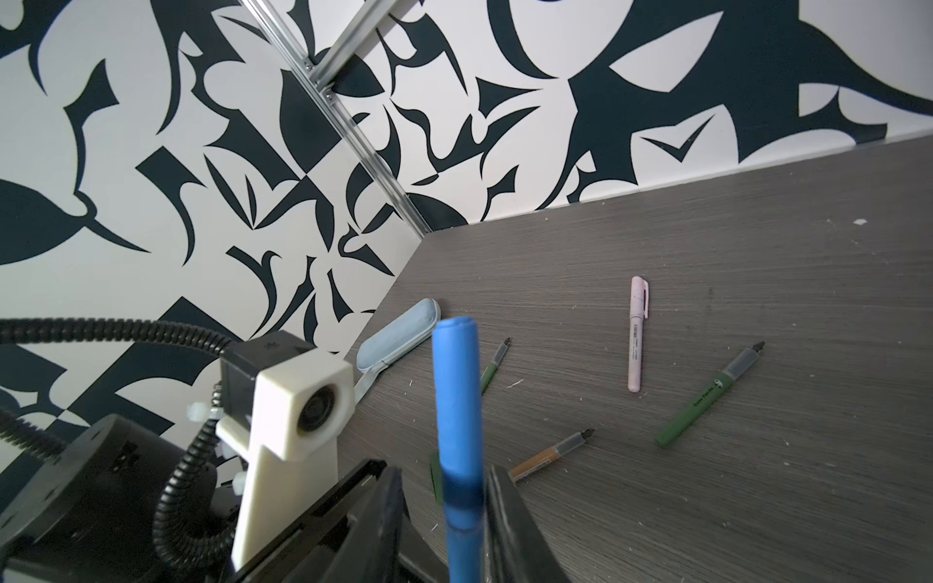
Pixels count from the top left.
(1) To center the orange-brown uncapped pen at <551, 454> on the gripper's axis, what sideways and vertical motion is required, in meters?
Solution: Shift 0.099 meters to the right and 0.190 meters down.
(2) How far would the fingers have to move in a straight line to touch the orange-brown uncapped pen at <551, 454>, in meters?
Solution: That's about 0.269 meters.
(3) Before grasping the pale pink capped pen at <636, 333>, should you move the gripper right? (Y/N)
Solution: Y
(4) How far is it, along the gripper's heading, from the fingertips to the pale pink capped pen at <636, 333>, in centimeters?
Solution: About 23.6 centimeters.
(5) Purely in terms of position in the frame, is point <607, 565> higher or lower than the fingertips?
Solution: Point <607, 565> is lower in the frame.
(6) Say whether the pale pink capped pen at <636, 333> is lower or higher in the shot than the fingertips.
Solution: In the shot, the pale pink capped pen at <636, 333> appears higher than the fingertips.
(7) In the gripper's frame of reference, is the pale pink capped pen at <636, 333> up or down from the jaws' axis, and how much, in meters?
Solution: In the gripper's own frame, the vertical correction needed to align with the pale pink capped pen at <636, 333> is 0.104 meters down.
